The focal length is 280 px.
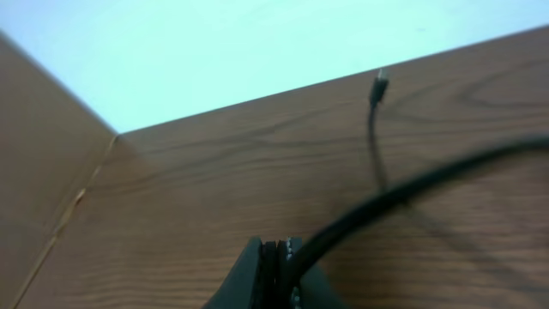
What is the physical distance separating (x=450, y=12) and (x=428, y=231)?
28.4 cm

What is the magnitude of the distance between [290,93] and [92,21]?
308 mm

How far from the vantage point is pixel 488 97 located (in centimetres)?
32.2

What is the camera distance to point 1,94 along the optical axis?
402 mm

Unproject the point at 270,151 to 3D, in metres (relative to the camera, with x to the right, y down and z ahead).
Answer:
(-0.008, -0.005, 0.393)

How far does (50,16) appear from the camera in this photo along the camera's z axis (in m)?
0.40

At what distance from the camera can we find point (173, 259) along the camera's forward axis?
13.23 inches

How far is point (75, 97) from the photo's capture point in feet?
1.65

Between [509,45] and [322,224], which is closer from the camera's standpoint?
[322,224]

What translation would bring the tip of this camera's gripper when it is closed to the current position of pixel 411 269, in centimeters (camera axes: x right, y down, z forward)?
(11.8, 6.7, 14.6)

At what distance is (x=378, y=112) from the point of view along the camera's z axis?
368 mm

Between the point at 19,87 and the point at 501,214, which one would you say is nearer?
the point at 501,214

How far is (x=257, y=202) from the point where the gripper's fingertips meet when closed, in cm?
25.1

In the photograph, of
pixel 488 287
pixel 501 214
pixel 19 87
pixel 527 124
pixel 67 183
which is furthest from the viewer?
pixel 67 183

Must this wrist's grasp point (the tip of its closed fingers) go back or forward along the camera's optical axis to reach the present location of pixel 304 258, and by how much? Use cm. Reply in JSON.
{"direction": "back", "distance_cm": 1.9}

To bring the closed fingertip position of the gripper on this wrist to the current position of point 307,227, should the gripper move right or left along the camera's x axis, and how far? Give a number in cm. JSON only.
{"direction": "right", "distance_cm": 3.4}

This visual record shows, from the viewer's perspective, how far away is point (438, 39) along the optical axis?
1.254 ft

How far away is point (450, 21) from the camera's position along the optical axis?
36.1 cm

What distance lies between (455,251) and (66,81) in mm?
611

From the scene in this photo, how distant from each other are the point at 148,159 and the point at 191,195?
0.478ft

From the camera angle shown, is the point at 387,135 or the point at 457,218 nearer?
the point at 457,218

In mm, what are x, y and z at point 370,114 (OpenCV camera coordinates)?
(124, -54, 370)

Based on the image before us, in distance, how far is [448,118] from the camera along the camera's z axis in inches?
12.73

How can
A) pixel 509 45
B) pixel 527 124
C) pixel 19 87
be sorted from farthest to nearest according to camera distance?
pixel 19 87, pixel 509 45, pixel 527 124

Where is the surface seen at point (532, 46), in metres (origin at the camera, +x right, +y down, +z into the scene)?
(0.319, -0.135, 0.345)

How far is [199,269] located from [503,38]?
1.603ft

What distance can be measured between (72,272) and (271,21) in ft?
1.45
